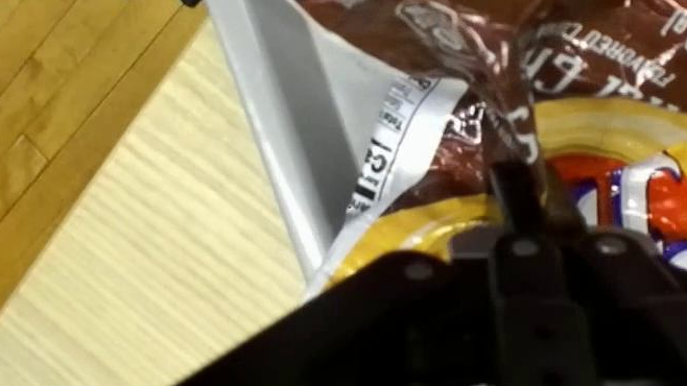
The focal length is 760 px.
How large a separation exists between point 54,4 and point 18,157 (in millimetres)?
229

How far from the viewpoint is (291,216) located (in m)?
0.205

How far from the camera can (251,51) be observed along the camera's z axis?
0.657 feet

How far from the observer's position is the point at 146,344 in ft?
0.816

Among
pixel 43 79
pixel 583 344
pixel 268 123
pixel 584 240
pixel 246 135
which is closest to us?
pixel 583 344

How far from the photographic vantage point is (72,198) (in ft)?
3.640

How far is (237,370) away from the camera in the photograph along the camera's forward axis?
0.326 feet

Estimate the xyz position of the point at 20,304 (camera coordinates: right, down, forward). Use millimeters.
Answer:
(-104, 36, 258)

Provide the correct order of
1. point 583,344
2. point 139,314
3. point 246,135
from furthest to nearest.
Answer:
1. point 139,314
2. point 246,135
3. point 583,344

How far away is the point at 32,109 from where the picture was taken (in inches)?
43.04

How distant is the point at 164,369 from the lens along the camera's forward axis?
0.249m

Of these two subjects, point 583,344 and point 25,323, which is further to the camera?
point 25,323

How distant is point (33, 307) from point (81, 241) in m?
0.030

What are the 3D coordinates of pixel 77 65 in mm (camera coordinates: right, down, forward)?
(-364, -177, 1058)

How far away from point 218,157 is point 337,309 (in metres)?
0.125

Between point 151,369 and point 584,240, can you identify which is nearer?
point 584,240

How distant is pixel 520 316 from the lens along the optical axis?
9.8 centimetres

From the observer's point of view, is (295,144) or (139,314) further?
(139,314)

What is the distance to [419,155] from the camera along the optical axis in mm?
167

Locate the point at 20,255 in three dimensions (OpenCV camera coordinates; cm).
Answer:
(-47.0, 8.8, 115.3)

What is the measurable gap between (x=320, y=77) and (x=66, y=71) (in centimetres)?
94.2

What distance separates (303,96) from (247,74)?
0.052ft
